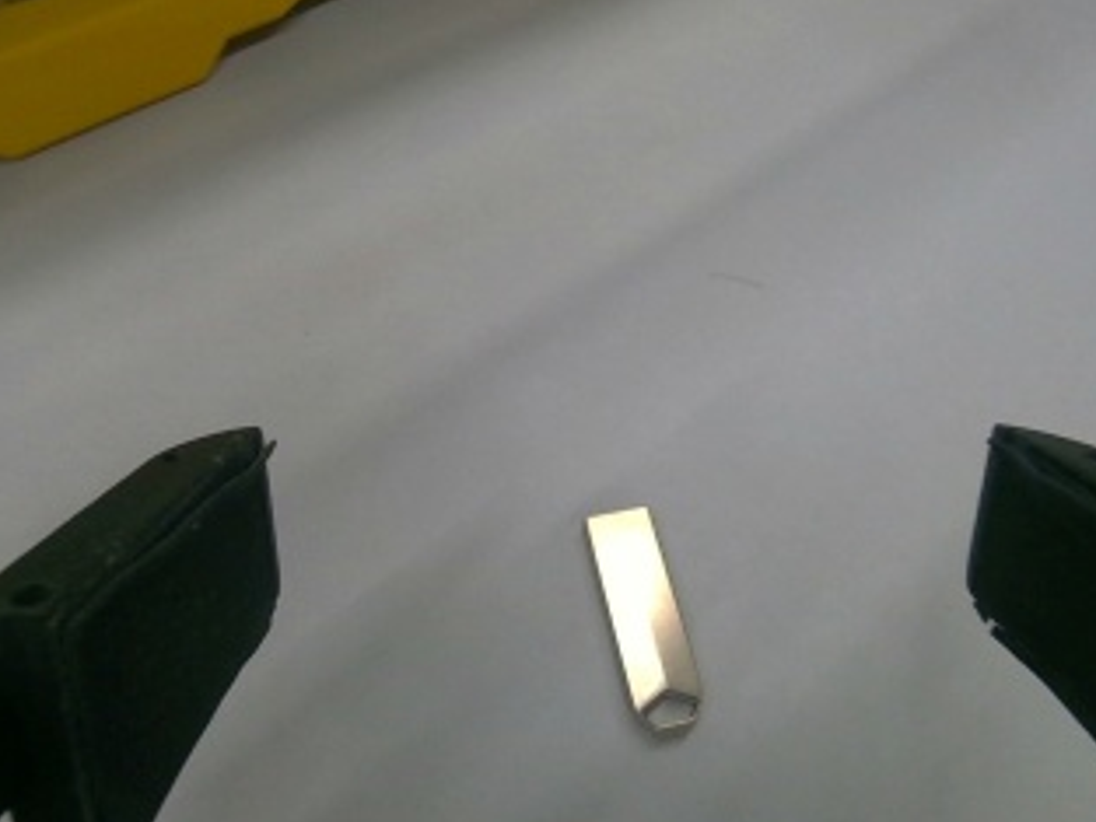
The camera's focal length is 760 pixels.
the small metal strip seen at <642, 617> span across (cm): 1.3
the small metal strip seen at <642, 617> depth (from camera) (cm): 13.1
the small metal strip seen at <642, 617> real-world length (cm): 3.8
